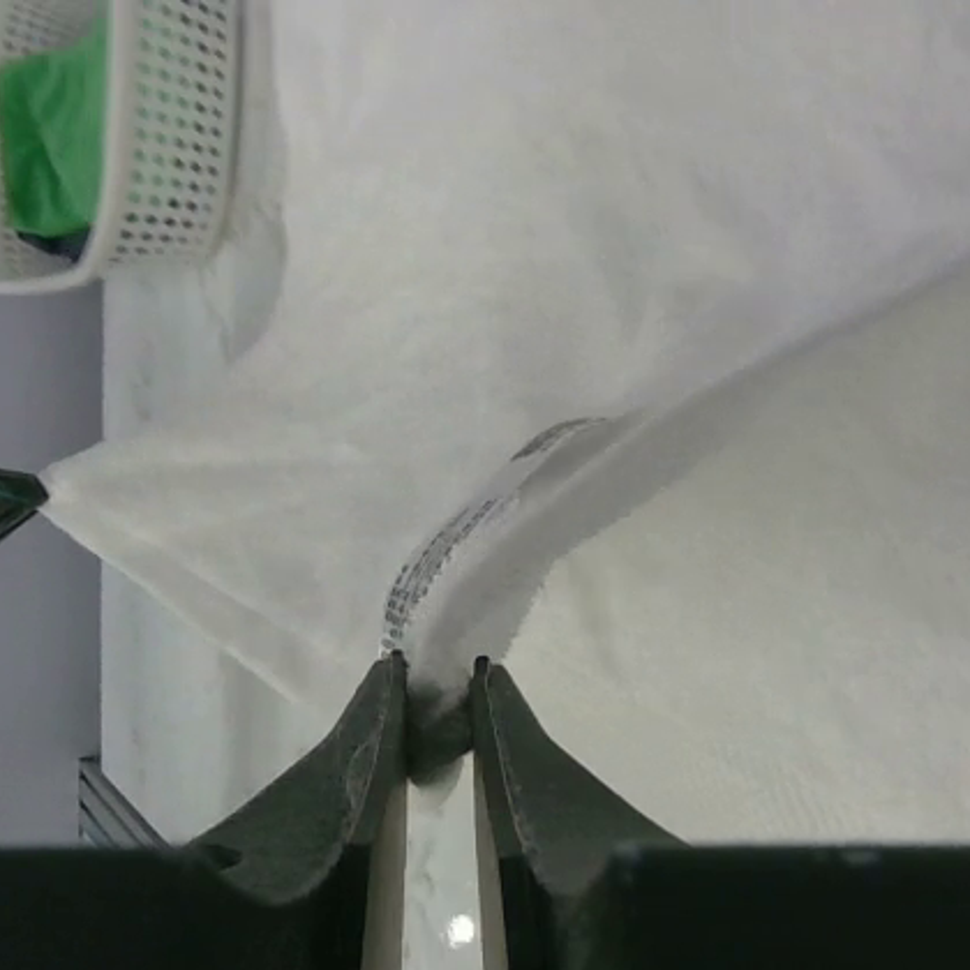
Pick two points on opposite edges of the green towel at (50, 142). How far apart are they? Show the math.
True size ~ 13.9 cm
Opposite edges: (50, 51), (50, 236)
Size in the image = 236 - 51 = 185 px
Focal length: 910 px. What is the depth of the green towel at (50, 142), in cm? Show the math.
Depth = focal length * true size / size in the image = 910 * 13.9 / 185 = 68.4 cm
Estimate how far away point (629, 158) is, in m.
0.322
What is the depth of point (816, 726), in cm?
27.5
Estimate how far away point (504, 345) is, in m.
0.378
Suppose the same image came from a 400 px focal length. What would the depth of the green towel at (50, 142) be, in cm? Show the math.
Depth = focal length * true size / size in the image = 400 * 13.9 / 185 = 30.1 cm
